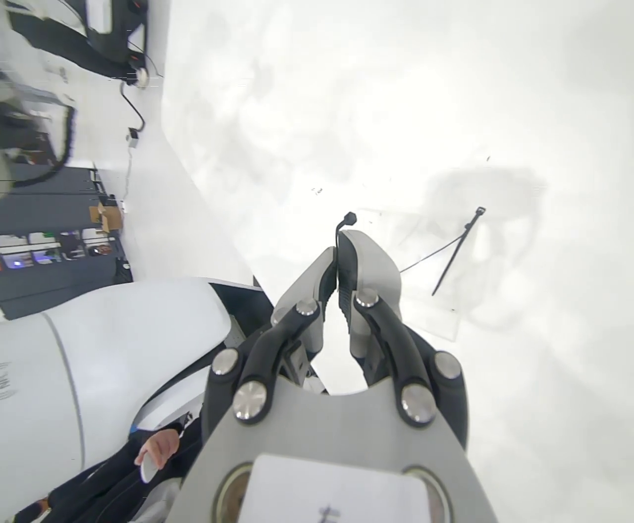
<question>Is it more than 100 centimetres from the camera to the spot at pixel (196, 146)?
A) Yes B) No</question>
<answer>B) No</answer>
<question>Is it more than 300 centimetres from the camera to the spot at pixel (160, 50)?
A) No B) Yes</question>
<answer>A) No</answer>
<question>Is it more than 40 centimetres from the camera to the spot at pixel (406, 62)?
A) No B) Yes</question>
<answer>A) No</answer>
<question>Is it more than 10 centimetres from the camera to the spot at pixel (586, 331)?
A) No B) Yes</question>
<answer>B) Yes</answer>
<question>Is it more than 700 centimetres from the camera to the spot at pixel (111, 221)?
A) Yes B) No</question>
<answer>B) No</answer>
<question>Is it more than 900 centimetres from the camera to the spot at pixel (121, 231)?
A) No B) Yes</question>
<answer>A) No</answer>
